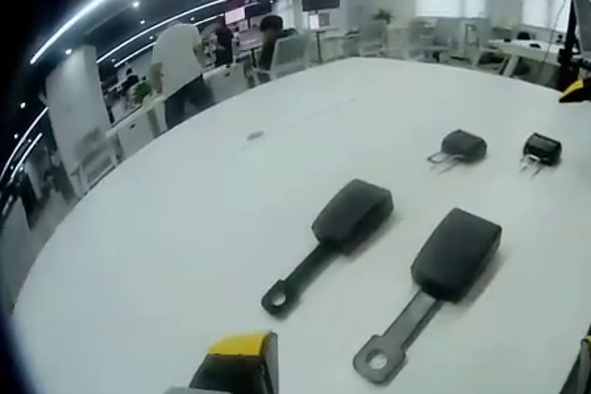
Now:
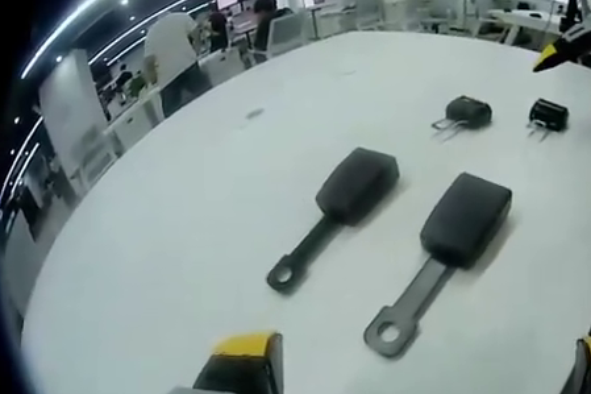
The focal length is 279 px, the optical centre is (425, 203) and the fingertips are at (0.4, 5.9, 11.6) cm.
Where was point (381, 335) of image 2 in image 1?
[369, 362]
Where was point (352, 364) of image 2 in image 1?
[341, 387]
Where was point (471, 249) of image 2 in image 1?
[460, 284]
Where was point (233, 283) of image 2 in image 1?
[228, 303]
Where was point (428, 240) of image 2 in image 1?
[418, 274]
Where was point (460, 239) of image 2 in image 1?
[449, 274]
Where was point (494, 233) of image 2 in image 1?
[483, 268]
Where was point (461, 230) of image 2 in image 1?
[451, 265]
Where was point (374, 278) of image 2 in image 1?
[365, 308]
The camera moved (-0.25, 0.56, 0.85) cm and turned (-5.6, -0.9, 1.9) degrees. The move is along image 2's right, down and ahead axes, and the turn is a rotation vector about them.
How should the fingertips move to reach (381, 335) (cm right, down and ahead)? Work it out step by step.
In image 1: (369, 362)
Lens distortion: too large to triangulate
Estimated depth ≈ 16.9 cm
Right of the camera ≈ -2.9 cm
Down from the camera ≈ 8.7 cm
From the fingertips = (right, down, depth) - fingertips = (-2.9, 8.7, 16.9) - (0.4, 5.9, 11.6) = (-3.3, 2.8, 5.3) cm
Between the fingers? no
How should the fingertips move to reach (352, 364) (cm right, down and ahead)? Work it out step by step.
In image 1: (341, 387)
Lens distortion: too large to triangulate
Estimated depth ≈ 15.3 cm
Right of the camera ≈ -4.7 cm
Down from the camera ≈ 10.2 cm
From the fingertips = (right, down, depth) - fingertips = (-4.7, 10.2, 15.3) - (0.4, 5.9, 11.6) = (-5.1, 4.3, 3.7) cm
Between the fingers? no
